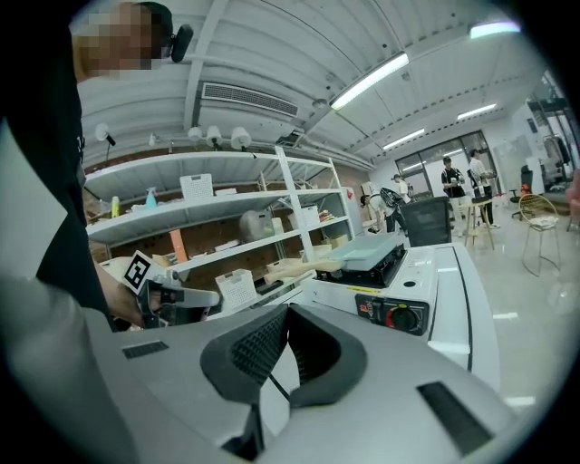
distance from the stove at pixel (399, 294) to the point at (263, 285) - 43.1 inches
closer: the point at (246, 220) or the point at (383, 246) - the point at (383, 246)
the point at (276, 129) observed depth - 65.7 inches
